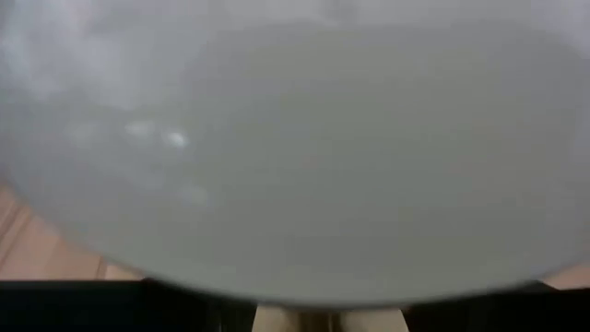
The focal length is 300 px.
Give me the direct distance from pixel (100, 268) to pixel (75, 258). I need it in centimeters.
About 2.3cm, straight-line.
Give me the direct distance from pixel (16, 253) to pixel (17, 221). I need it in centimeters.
About 3.1cm, straight-line.
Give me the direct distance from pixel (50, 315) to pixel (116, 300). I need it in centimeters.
About 0.8cm, straight-line.
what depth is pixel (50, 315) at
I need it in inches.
Approximately 1.4in.
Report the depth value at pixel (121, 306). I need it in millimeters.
It's about 36mm away.
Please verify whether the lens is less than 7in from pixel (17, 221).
no
